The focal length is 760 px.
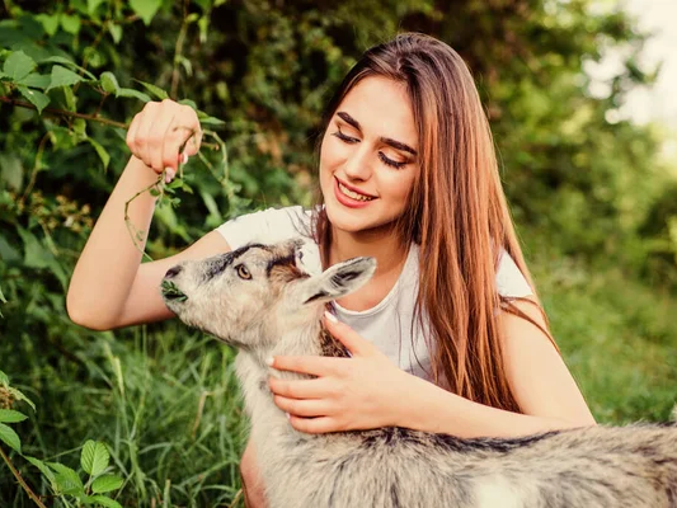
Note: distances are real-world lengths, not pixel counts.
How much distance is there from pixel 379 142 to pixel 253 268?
66 cm

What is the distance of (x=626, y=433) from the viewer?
2274mm

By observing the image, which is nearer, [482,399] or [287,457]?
[287,457]

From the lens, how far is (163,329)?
4.96 meters

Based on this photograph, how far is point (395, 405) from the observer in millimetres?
2396

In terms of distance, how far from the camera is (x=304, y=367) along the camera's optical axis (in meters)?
2.39

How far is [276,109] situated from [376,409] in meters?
3.92

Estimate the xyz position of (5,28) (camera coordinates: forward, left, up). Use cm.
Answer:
(314, 137, 93)

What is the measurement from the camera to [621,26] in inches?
345

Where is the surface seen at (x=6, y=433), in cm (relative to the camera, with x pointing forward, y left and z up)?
(193, 84, -46)

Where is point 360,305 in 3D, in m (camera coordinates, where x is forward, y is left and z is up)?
(3.18, -0.09, -0.21)

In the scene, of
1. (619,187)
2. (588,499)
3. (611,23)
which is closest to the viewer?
(588,499)

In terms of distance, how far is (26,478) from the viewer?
3.13 metres

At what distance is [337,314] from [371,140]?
78 centimetres

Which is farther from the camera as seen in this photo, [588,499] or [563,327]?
[563,327]

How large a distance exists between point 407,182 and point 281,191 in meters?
2.75

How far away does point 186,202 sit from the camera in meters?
4.76

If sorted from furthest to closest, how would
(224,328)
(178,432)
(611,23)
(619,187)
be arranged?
(619,187), (611,23), (178,432), (224,328)

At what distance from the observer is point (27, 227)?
3.41 m

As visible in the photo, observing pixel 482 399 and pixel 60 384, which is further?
pixel 60 384

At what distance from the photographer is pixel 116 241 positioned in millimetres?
2596

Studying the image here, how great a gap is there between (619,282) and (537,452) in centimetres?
855

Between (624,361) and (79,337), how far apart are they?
4.67m
